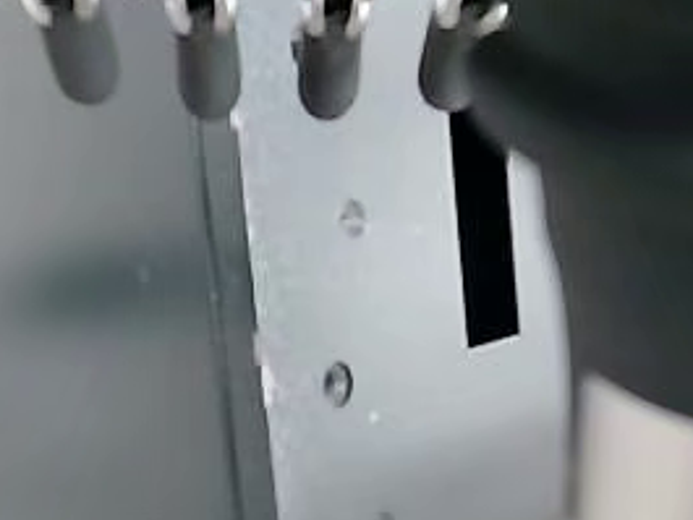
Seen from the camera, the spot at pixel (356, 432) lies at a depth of 217 mm.
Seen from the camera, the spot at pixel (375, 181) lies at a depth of 235 mm.
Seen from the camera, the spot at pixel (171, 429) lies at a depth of 219 mm.
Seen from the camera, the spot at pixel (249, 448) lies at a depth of 198 mm.
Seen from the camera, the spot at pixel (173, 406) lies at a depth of 217 mm.
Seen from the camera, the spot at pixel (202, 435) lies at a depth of 208 mm.
